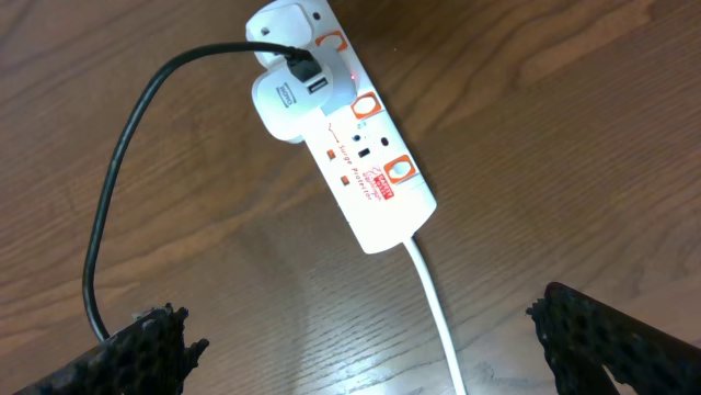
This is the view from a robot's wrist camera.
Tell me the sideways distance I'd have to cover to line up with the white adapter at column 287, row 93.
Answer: 0.040 m left.
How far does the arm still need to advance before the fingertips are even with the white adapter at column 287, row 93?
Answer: 0.168 m.
